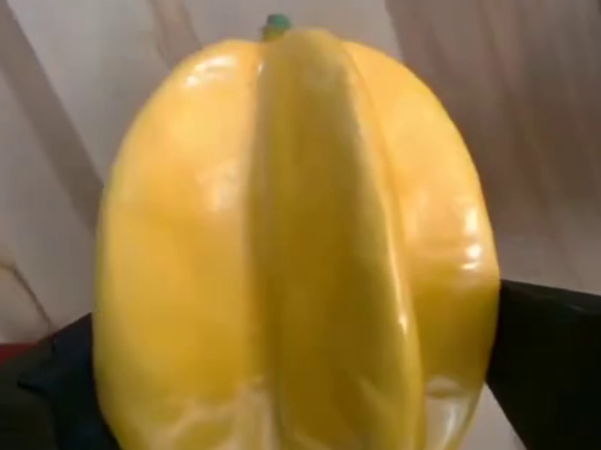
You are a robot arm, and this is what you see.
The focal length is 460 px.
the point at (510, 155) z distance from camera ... 11.6 cm.
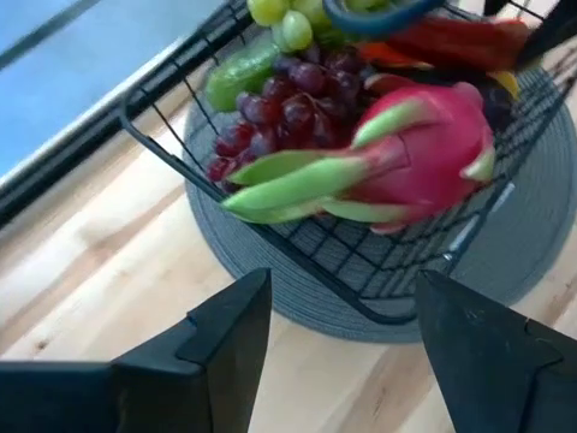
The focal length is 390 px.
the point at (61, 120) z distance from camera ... 150.9 cm.
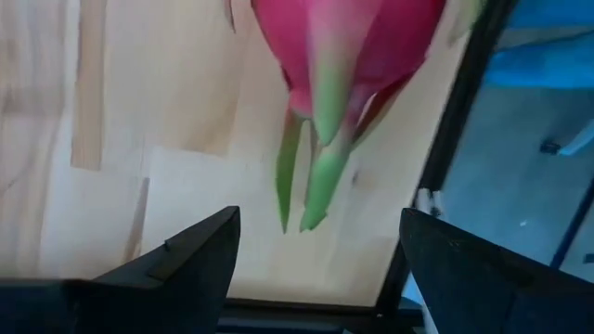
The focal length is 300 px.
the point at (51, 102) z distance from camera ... 16.3 cm.
